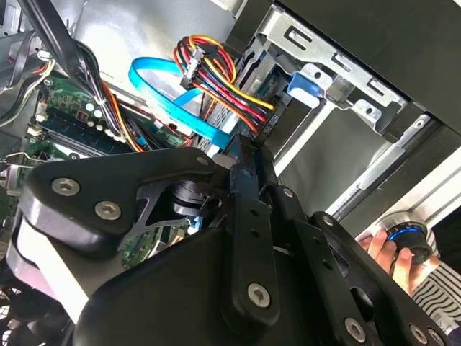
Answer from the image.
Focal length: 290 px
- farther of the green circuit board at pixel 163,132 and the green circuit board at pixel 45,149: green circuit board at pixel 45,149
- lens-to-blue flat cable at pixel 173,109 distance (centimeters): 15.2
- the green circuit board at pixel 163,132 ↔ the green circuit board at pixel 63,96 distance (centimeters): 11.4
